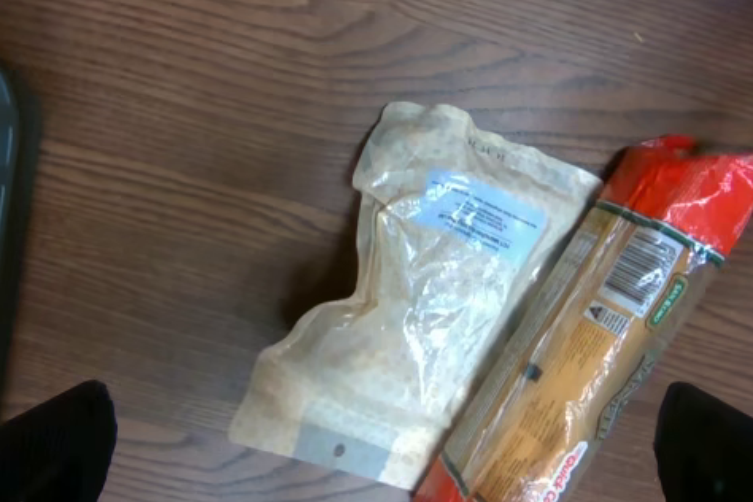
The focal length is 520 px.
**How long does the printed barcode seen at (641, 270) measure from end to end?
A: 43 mm B: 25 mm**
A

